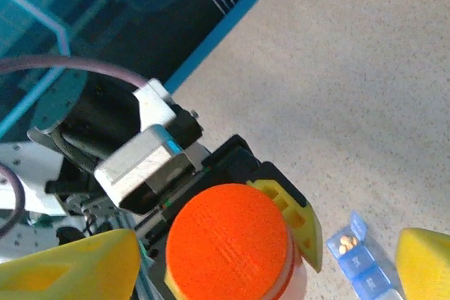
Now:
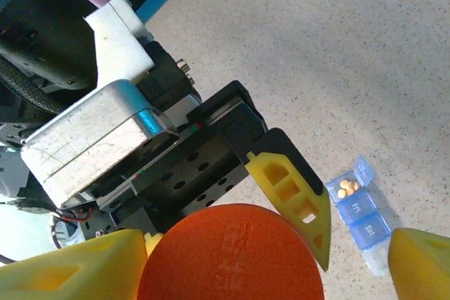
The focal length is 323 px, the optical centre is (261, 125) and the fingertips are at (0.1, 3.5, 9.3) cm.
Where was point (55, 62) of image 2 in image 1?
[103, 141]
